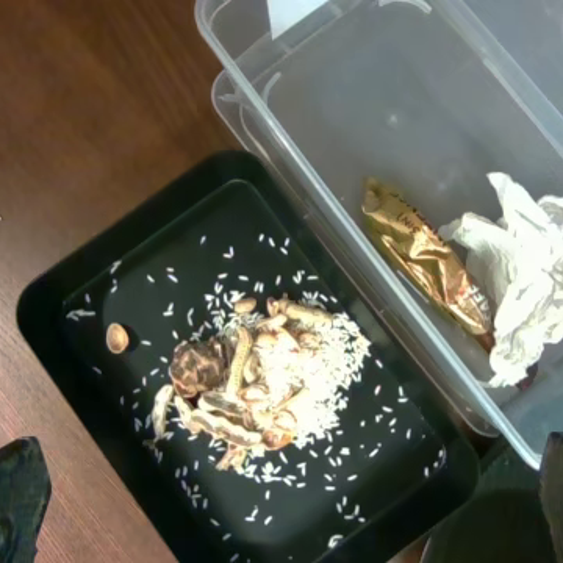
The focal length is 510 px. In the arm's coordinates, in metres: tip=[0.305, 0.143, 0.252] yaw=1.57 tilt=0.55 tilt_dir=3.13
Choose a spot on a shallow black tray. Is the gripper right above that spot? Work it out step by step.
Shallow black tray: at (222, 205)
Where the gripper would land: (295, 369)
Error right in the picture ~ -0.053 m
Error up in the picture ~ 0.115 m
Picture right, in the arm's axes = (cos(yaw), sin(yaw)) = (cos(1.57), sin(1.57)) = (0.001, 1.000)
Picture up, in the arm's axes = (-sin(yaw), cos(yaw)) = (-1.000, 0.001)
Move = error right * picture right + error up * picture up = -0.053 * (0.001, 1.000) + 0.115 * (-1.000, 0.001) = (-0.115, -0.053) m
New position = tip + move = (0.305, 0.143) + (-0.115, -0.053) = (0.190, 0.090) m
Length of the move = sqrt((-0.115)**2 + (-0.053)**2) = 0.127 m
Lined up (within 0.02 m)? 0.127 >= 0.02, so no
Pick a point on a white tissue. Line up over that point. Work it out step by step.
White tissue: at (541, 274)
Where the gripper would land: (295, 369)
Error right in the picture ~ 0.151 m
Error up in the picture ~ 0.061 m
Picture right, in the arm's axes = (cos(yaw), sin(yaw)) = (cos(1.57), sin(1.57)) = (0.001, 1.000)
Picture up, in the arm's axes = (-sin(yaw), cos(yaw)) = (-1.000, 0.001)
Move = error right * picture right + error up * picture up = 0.151 * (0.001, 1.000) + 0.061 * (-1.000, 0.001) = (-0.061, 0.151) m
New position = tip + move = (0.305, 0.143) + (-0.061, 0.151) = (0.244, 0.294) m
Length of the move = sqrt((-0.061)**2 + 0.151**2) = 0.163 m
Lined up already (within 0.02 m)? 0.163 >= 0.02, so no
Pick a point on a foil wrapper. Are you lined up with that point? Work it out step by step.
Foil wrapper: at (407, 240)
Where the gripper would land: (295, 369)
Error right in the picture ~ 0.073 m
Error up in the picture ~ 0.086 m
Picture right, in the arm's axes = (cos(yaw), sin(yaw)) = (cos(1.57), sin(1.57)) = (0.001, 1.000)
Picture up, in the arm's axes = (-sin(yaw), cos(yaw)) = (-1.000, 0.001)
Move = error right * picture right + error up * picture up = 0.073 * (0.001, 1.000) + 0.086 * (-1.000, 0.001) = (-0.086, 0.073) m
New position = tip + move = (0.305, 0.143) + (-0.086, 0.073) = (0.219, 0.216) m
Length of the move = sqrt((-0.086)**2 + 0.073**2) = 0.113 m
Lined up (within 0.02 m)? 0.113 >= 0.02, so no
